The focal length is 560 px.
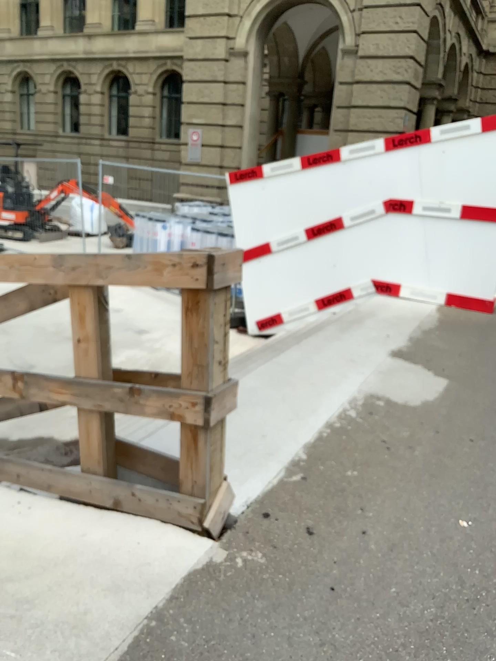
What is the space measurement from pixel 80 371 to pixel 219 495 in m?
0.77

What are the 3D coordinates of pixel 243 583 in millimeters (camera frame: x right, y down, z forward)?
(-22, 888, 1938)

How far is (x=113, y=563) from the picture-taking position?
2.00 meters

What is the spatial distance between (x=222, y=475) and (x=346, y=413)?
1302 mm

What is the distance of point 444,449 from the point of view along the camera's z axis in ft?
9.85

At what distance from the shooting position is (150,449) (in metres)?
2.45

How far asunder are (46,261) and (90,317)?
29cm

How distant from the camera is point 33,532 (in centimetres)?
222

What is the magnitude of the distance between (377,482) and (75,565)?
139 centimetres

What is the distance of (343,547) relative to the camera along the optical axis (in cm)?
217

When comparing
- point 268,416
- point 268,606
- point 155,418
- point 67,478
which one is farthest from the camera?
point 268,416

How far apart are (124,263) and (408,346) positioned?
317 centimetres

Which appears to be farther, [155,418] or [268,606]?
[155,418]

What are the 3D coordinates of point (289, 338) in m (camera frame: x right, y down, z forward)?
(0.33, 0.08, 4.61)

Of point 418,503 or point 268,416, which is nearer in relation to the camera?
point 418,503

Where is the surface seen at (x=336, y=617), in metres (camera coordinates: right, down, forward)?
(0.29, 0.95, 1.84)

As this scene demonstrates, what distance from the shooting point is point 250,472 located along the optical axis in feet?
8.59

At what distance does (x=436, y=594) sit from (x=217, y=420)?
100cm

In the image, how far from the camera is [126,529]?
2.21 meters

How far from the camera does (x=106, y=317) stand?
2.29 m

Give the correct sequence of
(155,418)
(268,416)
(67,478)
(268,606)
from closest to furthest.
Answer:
(268,606) → (155,418) → (67,478) → (268,416)

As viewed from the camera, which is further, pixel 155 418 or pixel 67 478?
pixel 67 478

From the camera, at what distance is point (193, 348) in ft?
6.70
